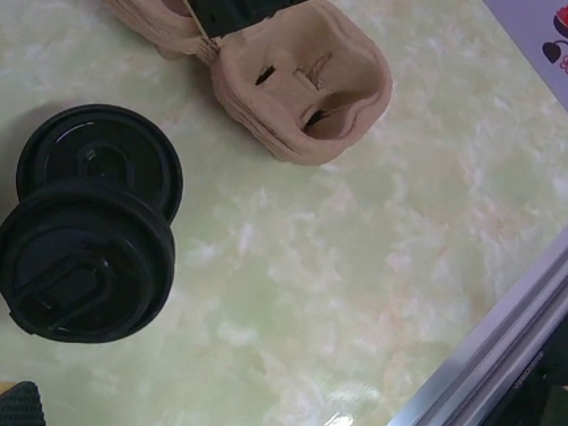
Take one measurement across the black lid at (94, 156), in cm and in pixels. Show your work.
Actual span ~ 8.5 cm
Edge pixels: (25, 145), (181, 170)
Apparent span = sqrt((181 - 25)**2 + (170 - 145)**2) = 158 px
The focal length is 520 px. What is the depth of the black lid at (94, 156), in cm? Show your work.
Distance = focal length * actual span / apparent span = 520 * 8.5 / 158 = 28.0 cm
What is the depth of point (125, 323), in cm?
26.6
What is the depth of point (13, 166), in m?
0.312
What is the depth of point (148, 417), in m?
0.296
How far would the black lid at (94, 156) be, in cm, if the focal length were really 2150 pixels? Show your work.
Distance = focal length * actual span / apparent span = 2150 * 8.5 / 158 = 115.7 cm
